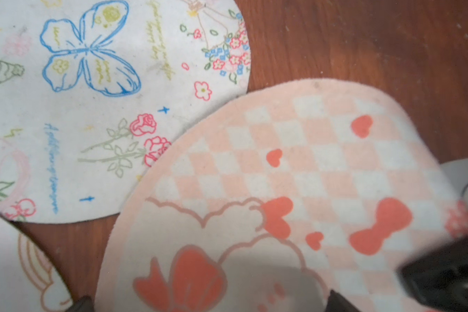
Relative to the gripper's fingertips, the butterfly coaster at (x=64, y=81) is positioned 7.5 cm to the left, 7.1 cm up and 6.2 cm forward.
